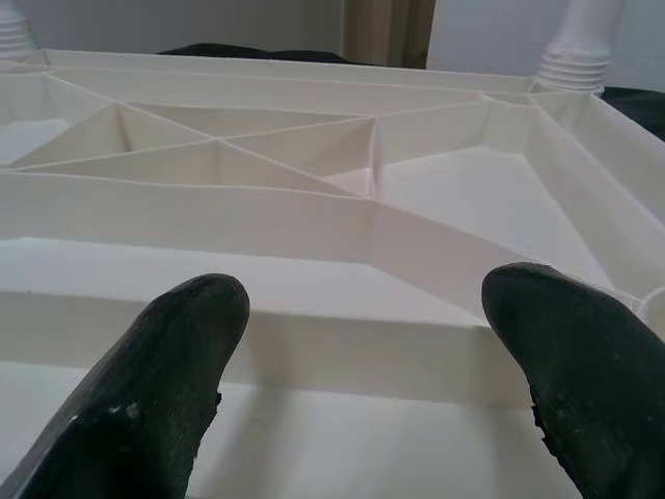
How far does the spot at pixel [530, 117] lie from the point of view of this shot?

0.230 metres

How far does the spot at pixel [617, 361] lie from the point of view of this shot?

0.062 metres

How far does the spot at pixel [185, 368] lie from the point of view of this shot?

0.069 metres

